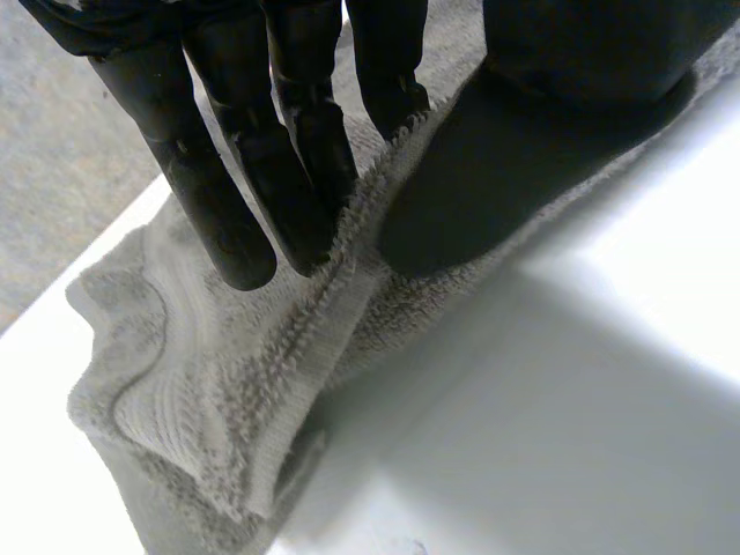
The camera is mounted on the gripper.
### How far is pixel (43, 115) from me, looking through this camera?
19 inches

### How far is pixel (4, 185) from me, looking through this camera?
20 inches

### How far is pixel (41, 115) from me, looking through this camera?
19 inches

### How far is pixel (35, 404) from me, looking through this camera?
14 inches

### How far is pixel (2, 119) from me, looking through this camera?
19 inches

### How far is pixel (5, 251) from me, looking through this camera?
20 inches

